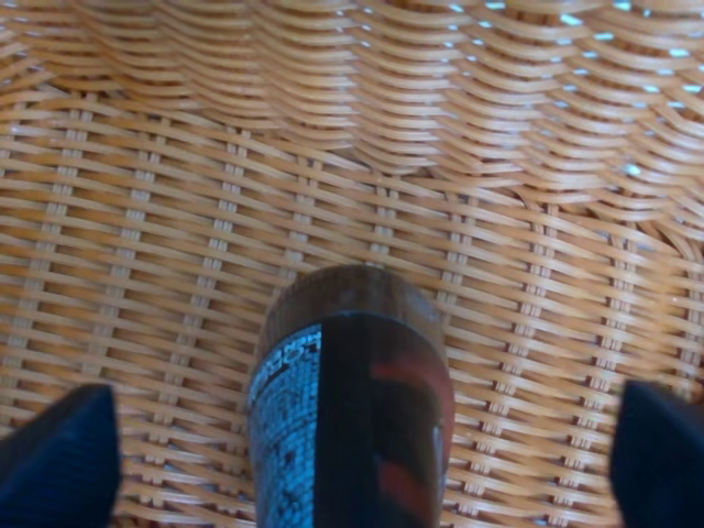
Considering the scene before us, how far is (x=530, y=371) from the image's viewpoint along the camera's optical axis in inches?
7.42

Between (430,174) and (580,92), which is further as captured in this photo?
(430,174)

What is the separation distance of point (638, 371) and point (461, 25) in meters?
0.108

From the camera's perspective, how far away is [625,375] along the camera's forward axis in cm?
18.6

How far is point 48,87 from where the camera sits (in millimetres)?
201

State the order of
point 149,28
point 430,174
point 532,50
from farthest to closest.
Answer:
point 430,174 > point 149,28 > point 532,50

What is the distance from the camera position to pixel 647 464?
0.114m

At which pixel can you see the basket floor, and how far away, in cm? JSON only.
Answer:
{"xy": [329, 164], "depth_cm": 19.5}

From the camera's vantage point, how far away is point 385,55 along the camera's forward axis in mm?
154

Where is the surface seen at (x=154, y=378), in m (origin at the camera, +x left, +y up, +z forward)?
(0.056, -0.032, 0.191)

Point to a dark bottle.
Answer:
(352, 407)

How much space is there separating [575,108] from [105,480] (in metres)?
0.127

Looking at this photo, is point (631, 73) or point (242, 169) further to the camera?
point (242, 169)

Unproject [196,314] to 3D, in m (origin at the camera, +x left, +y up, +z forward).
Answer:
(0.045, -0.013, 0.192)

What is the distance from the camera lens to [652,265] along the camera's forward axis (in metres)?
0.187

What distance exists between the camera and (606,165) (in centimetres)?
17.3

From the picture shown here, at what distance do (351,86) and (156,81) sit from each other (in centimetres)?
6.1

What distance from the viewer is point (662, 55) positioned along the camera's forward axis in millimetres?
137

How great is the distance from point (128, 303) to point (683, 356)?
0.517 ft
